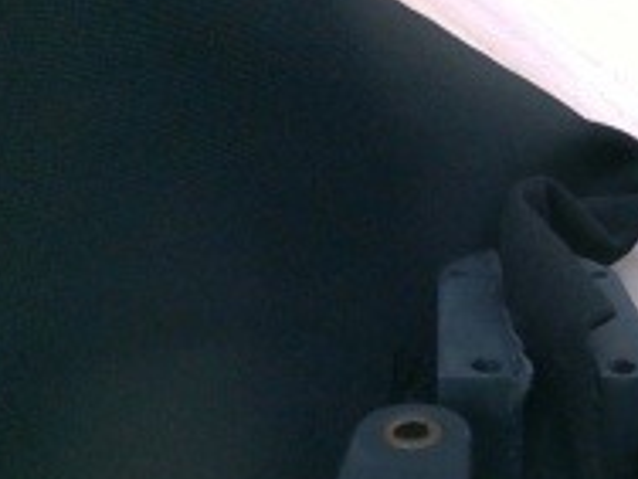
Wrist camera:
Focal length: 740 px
From where the picture was taken, the spot at (554, 385) is about 0.081 metres away.
In this image, the spot at (263, 11) is behind the spot at (96, 446) by roughly 0.038 metres.
The spot at (69, 317) is at a depth of 0.134 metres.
